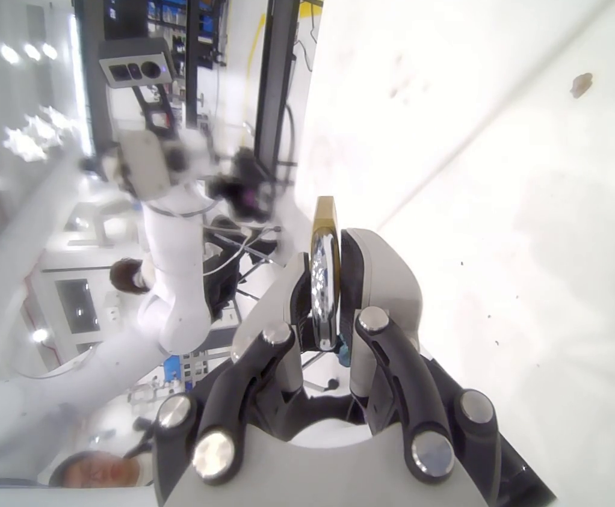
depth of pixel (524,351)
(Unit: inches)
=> 7.6 inches
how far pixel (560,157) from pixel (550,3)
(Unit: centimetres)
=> 10.2 centimetres
